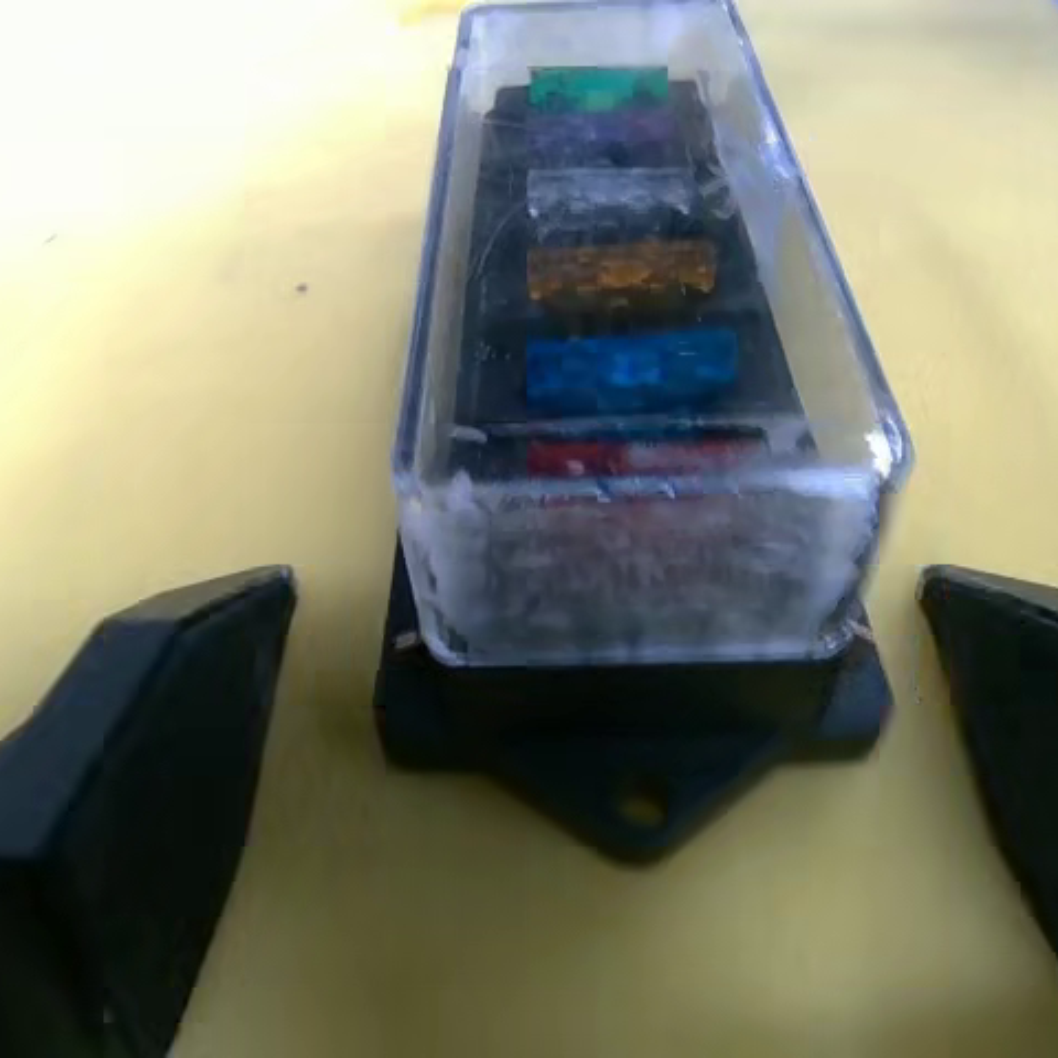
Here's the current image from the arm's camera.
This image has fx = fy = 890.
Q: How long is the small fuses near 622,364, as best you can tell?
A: Approximately 0.019 meters.
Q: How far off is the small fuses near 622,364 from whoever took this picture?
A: It's roughly 0.083 meters from the lens.
